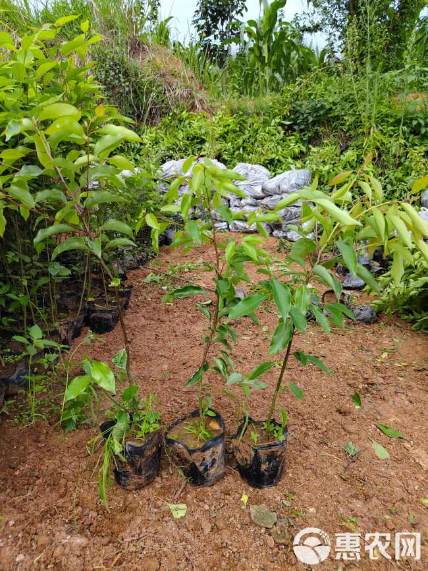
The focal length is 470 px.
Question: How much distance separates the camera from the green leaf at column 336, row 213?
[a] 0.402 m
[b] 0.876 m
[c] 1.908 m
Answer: [b]

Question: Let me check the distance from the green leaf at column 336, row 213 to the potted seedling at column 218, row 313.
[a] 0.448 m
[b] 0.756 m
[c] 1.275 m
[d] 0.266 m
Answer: [a]

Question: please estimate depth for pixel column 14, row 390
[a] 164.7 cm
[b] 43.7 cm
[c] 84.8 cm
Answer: [a]

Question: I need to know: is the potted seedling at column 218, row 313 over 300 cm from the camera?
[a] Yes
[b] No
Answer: [b]

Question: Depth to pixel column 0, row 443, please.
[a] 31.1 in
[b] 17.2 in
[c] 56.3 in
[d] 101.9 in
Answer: [c]

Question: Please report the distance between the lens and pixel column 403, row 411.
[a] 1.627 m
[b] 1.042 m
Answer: [a]

